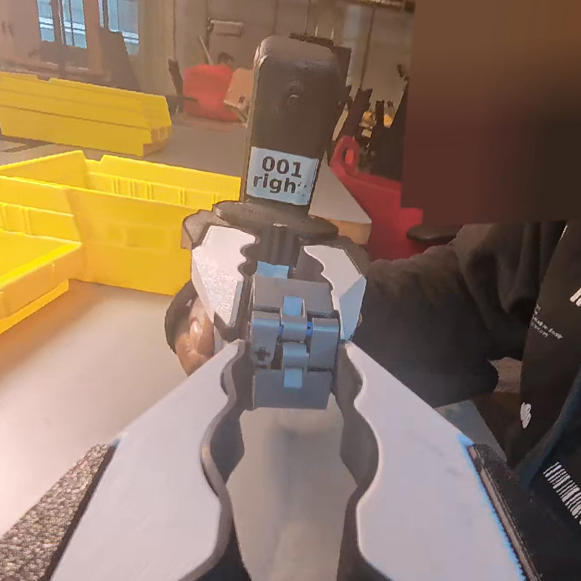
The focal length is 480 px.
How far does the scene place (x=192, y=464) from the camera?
0.278 feet

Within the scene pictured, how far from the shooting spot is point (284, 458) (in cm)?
31.1

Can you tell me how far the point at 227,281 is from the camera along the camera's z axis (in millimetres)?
193

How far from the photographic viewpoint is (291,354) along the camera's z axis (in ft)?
0.46

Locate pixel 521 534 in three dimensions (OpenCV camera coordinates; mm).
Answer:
(37, 39, 69)

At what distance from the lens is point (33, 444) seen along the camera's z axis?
0.29 m

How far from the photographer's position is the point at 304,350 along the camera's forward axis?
0.14m

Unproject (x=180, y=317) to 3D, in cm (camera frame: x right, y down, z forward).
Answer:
(-6.6, 2.1, 28.6)

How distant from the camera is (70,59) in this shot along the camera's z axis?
15.917 ft

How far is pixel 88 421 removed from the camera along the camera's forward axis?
32.1cm

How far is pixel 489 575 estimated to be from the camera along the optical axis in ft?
0.20
